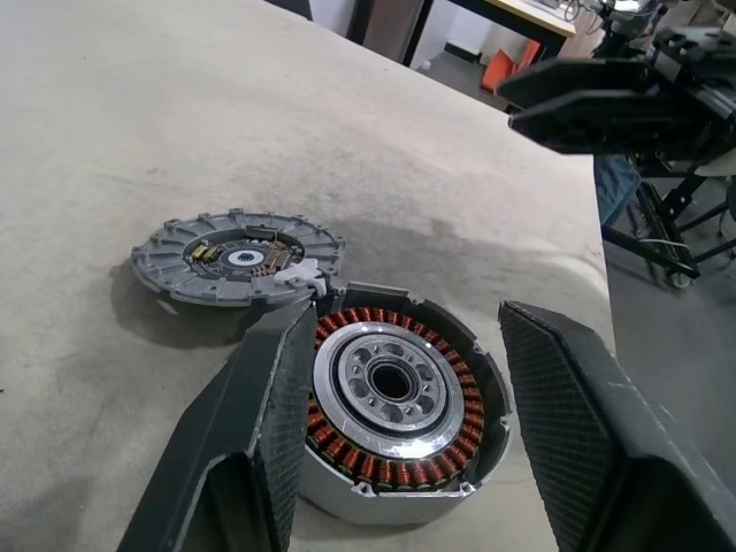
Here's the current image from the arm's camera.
Calculate the distance from the spot at pixel (332,125) to the housing at pixel (397,404).
A. 27.0 cm
B. 46.8 cm
A
Depth of the spot at pixel (368,75) from the viewer?
A. 24.3 cm
B. 12.4 cm
C. 47.8 cm
D. 93.7 cm
C
What is the distance between the spot at pixel (574,308) and the spot at pixel (368,75), measured point to point?
A. 16.1 cm
B. 33.7 cm
C. 147.9 cm
D. 70.6 cm
B
At what distance from the camera does the housing at pixel (397,404) appear?
A. 9.8 cm
B. 14.3 cm
B
